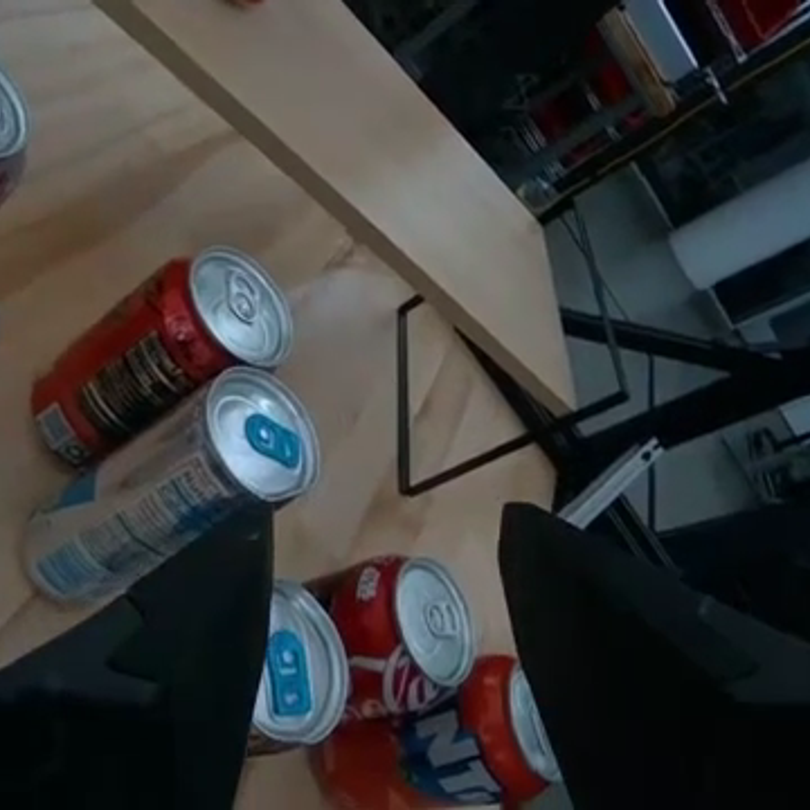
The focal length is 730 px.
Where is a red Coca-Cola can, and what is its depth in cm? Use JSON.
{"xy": [401, 617], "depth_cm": 29.2}
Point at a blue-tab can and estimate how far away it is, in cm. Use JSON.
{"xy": [226, 457], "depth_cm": 24.0}
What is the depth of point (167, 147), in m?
0.514
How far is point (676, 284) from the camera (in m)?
4.525
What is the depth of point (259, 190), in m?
0.578
